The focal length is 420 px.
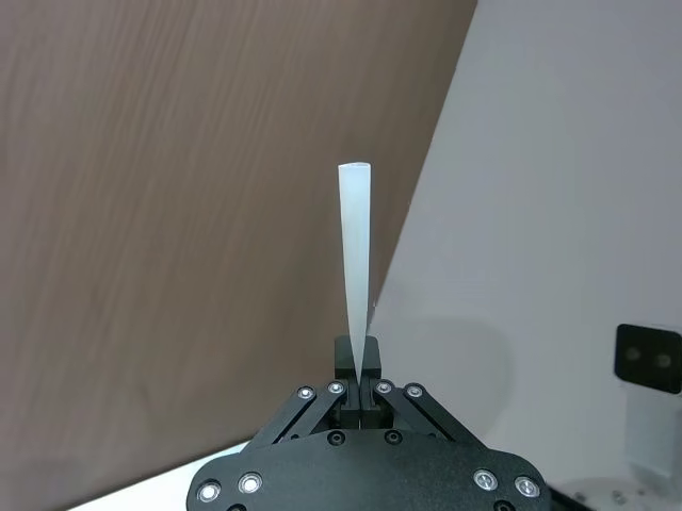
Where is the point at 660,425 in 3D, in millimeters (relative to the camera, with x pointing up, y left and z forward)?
(-109, -207, 268)

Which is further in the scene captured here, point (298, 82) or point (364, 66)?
point (364, 66)

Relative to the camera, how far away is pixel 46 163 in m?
0.294

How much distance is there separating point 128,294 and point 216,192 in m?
0.128

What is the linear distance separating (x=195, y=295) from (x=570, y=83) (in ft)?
2.092

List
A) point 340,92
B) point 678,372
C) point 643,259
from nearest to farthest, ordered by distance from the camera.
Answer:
point 678,372
point 340,92
point 643,259

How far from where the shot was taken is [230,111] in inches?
15.87

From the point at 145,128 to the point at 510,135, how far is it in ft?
1.896

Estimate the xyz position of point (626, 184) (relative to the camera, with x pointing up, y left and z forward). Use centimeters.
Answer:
(10.5, -41.4, 60.1)

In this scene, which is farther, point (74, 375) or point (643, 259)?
point (643, 259)

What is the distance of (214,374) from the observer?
20.21 inches

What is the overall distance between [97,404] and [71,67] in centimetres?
29.2

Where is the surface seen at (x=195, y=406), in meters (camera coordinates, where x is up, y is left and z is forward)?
(-0.180, 0.174, 0.504)

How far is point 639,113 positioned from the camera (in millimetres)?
597

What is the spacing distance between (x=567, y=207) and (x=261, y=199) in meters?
0.471

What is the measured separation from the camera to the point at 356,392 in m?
0.160

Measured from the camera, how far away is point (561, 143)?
0.654m

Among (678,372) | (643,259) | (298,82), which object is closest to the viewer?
(678,372)

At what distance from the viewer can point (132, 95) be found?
1.069 feet

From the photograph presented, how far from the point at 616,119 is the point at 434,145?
28.4 centimetres

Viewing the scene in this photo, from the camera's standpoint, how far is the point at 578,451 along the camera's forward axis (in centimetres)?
61.6

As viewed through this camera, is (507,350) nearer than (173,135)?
No

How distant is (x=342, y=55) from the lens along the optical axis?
0.507 m
